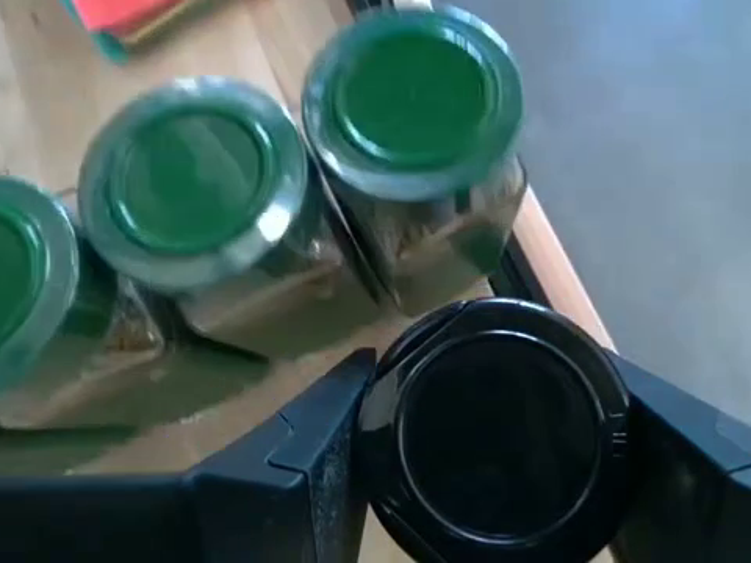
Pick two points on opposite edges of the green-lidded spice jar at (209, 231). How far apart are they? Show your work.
Physical span ≈ 3.9 cm
Endpoints: (124, 273), (318, 179)
Span in the image = sqrt((318 - 124)^2 + (273 - 179)^2) = 216 px
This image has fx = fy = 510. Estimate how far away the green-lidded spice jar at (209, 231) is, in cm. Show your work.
Depth = focal length * physical span / span in the image = 510 * 3.9 / 216 = 9.2 cm
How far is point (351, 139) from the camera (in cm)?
9.6
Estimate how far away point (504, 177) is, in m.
0.11
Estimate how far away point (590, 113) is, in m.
1.19
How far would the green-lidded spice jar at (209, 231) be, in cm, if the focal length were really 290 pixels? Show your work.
Depth = focal length * physical span / span in the image = 290 * 3.9 / 216 = 5.2 cm
